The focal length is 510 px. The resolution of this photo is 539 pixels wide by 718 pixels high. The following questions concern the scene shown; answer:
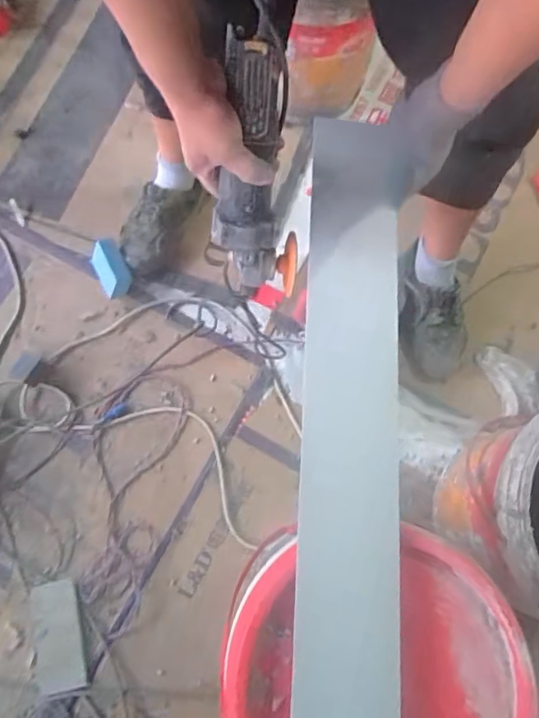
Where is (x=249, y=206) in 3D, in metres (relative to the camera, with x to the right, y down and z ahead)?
(-0.022, -0.168, 0.560)

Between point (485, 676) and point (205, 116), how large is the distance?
623 mm

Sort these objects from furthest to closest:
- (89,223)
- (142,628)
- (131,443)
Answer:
(89,223), (131,443), (142,628)

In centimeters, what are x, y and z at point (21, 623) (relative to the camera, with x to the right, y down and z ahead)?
(-40.4, 43.0, 82.9)

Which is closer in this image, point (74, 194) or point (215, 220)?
point (215, 220)

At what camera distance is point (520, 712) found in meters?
0.50

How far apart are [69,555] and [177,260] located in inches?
23.00

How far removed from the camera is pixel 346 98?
1.11 metres

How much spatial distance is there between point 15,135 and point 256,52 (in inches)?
31.94

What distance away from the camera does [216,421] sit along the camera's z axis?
0.93 m

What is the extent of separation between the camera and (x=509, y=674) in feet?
1.69

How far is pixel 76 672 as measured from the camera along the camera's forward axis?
2.631 ft

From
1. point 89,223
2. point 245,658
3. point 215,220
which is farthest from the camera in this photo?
point 89,223

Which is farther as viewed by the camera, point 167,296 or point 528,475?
point 167,296

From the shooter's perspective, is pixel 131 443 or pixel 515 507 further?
pixel 131 443

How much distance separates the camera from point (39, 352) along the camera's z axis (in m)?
0.94

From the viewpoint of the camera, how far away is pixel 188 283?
3.314 ft

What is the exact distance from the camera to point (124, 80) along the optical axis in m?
1.12

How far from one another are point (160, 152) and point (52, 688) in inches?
35.77

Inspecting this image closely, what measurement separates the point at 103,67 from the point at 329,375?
96.9cm

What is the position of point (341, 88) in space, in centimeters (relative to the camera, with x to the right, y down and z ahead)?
(15.5, -58.3, 109.7)

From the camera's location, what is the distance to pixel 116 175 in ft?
3.55

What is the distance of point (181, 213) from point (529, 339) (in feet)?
2.41
